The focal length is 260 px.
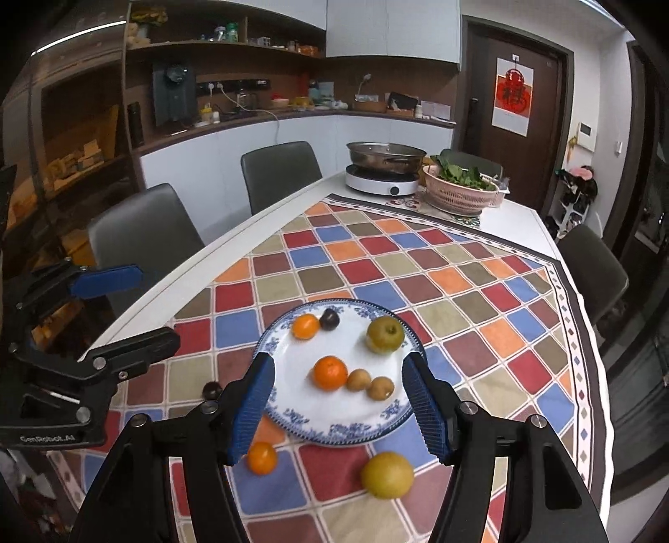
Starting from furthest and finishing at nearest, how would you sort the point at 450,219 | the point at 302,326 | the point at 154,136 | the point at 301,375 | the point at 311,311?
the point at 154,136 → the point at 450,219 → the point at 311,311 → the point at 302,326 → the point at 301,375

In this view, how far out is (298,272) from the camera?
464 mm

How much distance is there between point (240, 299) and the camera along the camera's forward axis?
406 mm

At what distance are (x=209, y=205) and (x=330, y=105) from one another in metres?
1.44

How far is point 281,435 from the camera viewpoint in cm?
24.2

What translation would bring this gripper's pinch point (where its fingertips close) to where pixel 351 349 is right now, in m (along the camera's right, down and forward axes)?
(0.015, 0.044, 0.202)

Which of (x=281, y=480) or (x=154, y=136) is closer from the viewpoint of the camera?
(x=281, y=480)

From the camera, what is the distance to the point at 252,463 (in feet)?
0.65

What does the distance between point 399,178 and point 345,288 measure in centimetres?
48.3

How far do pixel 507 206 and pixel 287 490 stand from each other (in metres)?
1.10

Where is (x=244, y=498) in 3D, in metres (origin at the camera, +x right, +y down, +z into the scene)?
(-0.094, 0.211, 0.181)

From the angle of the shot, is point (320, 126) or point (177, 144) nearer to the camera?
point (177, 144)

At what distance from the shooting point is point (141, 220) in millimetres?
643

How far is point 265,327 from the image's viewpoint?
361mm

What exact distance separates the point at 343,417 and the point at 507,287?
40.9 centimetres

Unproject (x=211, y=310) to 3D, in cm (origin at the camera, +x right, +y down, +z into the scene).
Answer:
(-20.7, 3.6, 38.3)

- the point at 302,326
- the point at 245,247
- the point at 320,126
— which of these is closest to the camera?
the point at 302,326

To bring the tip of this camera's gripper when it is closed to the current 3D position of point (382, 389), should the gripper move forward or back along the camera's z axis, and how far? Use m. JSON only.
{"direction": "forward", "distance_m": 0.135}

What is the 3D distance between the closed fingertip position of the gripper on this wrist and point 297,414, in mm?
167

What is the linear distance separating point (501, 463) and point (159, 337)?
342 millimetres

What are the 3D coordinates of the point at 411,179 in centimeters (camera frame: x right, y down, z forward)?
(23.1, -34.2, 74.3)

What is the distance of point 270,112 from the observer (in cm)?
118.9

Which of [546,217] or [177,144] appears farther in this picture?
[546,217]

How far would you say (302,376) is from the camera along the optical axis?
0.30m

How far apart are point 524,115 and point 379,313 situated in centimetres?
231.5

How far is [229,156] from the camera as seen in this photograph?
1014 mm

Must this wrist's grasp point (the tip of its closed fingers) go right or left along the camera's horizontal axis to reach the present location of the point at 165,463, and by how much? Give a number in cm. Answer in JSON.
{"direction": "left", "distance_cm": 5.8}
